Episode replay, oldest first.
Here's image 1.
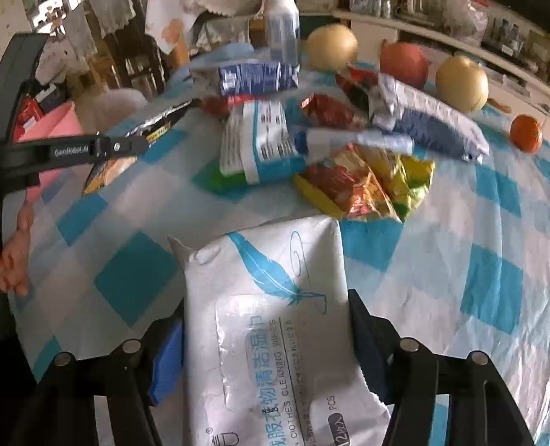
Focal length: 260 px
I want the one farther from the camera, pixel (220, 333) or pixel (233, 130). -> pixel (233, 130)
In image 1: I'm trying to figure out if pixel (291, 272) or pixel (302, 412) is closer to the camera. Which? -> pixel (302, 412)
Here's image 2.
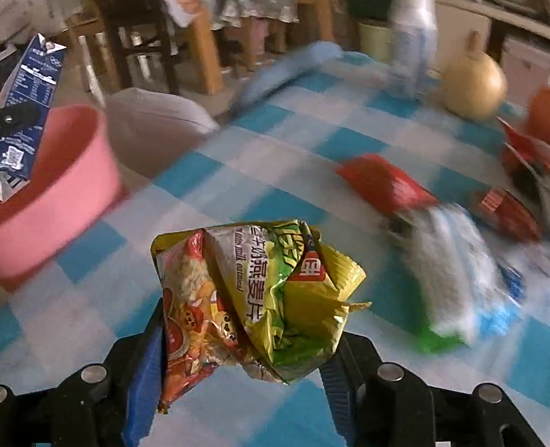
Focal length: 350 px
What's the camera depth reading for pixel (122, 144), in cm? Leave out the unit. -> 45.5
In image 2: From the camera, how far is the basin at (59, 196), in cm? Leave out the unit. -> 23.5
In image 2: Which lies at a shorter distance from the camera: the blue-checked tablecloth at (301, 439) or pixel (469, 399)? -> pixel (469, 399)
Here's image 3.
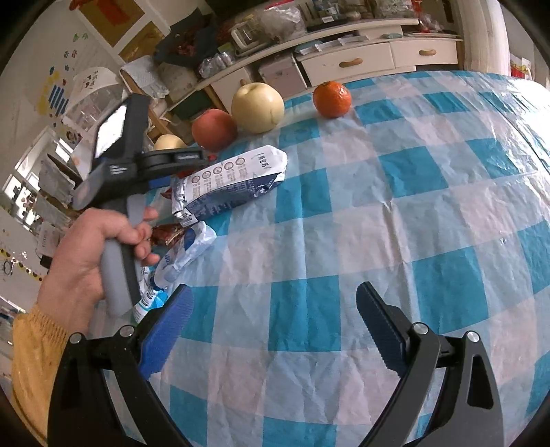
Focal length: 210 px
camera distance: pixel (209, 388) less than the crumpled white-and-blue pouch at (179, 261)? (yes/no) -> yes
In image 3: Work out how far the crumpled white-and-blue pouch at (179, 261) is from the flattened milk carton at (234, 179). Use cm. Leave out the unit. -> 10.3
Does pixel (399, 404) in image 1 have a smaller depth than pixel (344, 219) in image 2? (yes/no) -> yes
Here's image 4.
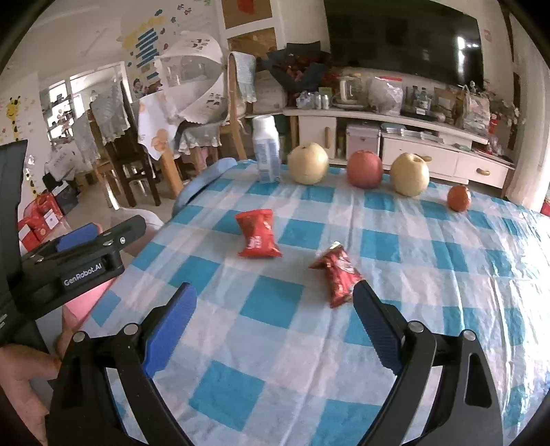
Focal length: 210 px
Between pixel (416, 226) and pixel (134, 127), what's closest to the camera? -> pixel (416, 226)
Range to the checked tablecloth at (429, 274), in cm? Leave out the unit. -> 20.5
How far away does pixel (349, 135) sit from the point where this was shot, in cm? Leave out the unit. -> 115.0
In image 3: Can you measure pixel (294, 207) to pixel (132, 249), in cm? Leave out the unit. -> 16.0
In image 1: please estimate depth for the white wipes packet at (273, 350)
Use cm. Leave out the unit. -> 9.4
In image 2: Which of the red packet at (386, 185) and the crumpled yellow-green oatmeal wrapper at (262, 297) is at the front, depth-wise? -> crumpled yellow-green oatmeal wrapper
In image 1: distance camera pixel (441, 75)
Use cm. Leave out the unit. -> 24.9
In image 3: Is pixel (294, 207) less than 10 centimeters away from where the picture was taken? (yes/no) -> no
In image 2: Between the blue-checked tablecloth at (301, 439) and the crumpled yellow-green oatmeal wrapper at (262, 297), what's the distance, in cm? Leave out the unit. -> 11.2
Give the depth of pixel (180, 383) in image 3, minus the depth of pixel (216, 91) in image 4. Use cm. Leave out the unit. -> -88.9
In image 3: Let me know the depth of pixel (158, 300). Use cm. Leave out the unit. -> 19.8
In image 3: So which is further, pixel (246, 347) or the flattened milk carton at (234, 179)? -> flattened milk carton at (234, 179)
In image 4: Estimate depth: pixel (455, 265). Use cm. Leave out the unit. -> 20.5
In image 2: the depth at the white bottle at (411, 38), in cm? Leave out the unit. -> 32.0
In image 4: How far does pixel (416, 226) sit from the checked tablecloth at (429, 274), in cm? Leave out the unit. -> 9.4
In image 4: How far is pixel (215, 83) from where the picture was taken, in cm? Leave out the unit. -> 100.2
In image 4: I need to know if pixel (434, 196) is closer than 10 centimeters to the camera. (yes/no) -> no
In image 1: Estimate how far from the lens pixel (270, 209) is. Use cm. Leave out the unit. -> 17.9
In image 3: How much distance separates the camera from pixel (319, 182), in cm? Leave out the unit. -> 20.2
